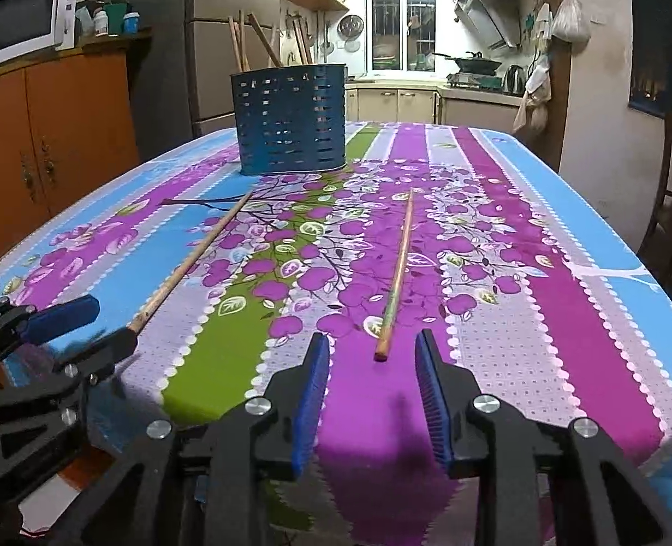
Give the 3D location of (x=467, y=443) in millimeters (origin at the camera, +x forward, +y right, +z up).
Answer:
(65, 29, -40)

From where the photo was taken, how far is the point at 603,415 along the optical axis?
0.11 meters

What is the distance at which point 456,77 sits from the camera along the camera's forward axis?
6.250ft

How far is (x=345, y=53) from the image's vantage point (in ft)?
10.11

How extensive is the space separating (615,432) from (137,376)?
244 millimetres

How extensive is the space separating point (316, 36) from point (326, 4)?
0.48 m

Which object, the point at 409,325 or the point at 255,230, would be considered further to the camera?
the point at 255,230

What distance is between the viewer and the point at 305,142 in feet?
1.31

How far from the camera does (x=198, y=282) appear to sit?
228mm

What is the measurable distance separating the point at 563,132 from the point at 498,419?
1641 millimetres

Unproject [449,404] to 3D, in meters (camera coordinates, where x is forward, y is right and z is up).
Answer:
(0.078, 0.029, -0.035)

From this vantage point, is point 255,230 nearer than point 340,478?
No

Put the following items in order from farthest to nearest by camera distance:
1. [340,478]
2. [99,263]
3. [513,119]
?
[513,119], [99,263], [340,478]

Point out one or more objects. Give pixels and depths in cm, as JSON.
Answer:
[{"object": "blue slotted holder", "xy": [288, 119], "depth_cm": 38.5}, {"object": "floral-clothed bench", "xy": [563, 284], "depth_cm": 19.7}]

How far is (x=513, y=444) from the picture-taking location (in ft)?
0.19

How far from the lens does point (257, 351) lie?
17.2 centimetres

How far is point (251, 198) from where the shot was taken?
36.1 cm

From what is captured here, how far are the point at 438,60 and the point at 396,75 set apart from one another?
0.50 metres
